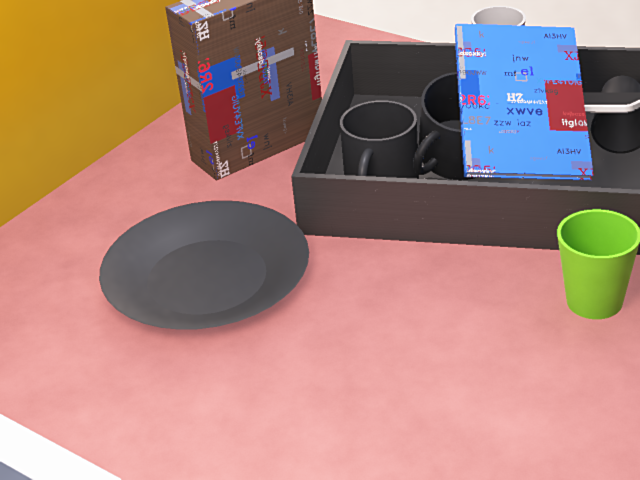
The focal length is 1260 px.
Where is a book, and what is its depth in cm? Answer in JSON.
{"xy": [521, 102], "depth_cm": 134.2}
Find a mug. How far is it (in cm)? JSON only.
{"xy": [379, 151], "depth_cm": 134.8}
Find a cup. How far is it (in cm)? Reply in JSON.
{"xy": [618, 126], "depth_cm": 145.2}
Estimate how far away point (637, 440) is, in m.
1.074
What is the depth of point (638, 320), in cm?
119.7
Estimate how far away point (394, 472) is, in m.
1.067
